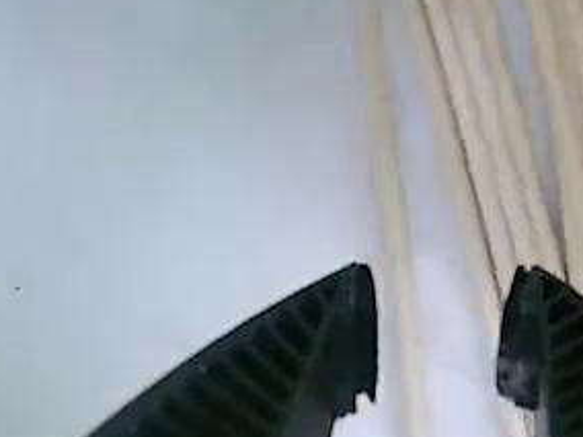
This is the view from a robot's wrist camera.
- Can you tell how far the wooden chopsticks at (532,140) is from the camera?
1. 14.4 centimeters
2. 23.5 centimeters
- 2
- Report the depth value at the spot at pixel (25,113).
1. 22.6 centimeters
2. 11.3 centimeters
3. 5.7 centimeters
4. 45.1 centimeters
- 1
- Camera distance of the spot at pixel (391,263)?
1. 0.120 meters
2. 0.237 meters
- 2
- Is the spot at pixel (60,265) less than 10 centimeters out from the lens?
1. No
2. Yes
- 1
